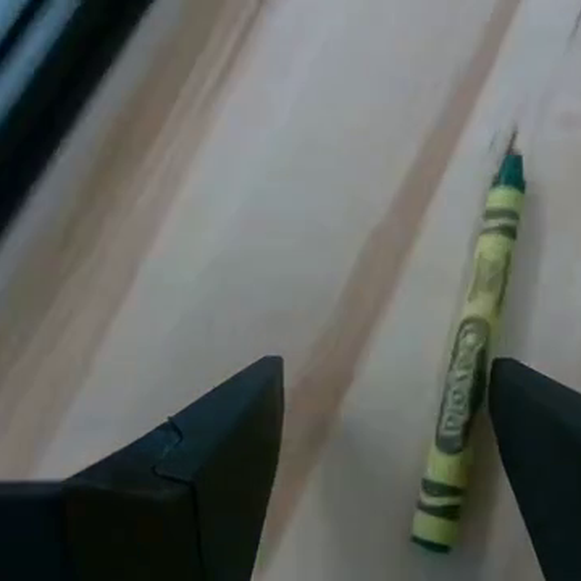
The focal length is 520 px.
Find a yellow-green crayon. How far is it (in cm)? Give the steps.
Location: (470, 375)
Endpoints: (431, 548), (513, 134)
Size in the image = √((513 - 431)² + (548 - 134)²) = 422 px
Physical size ≈ 9.6 cm
Depth = focal length · physical size / size in the image = 520 · 9.6 / 422 = 11.8 cm
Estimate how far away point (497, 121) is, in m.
0.129
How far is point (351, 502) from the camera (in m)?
0.108
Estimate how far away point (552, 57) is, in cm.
13.3
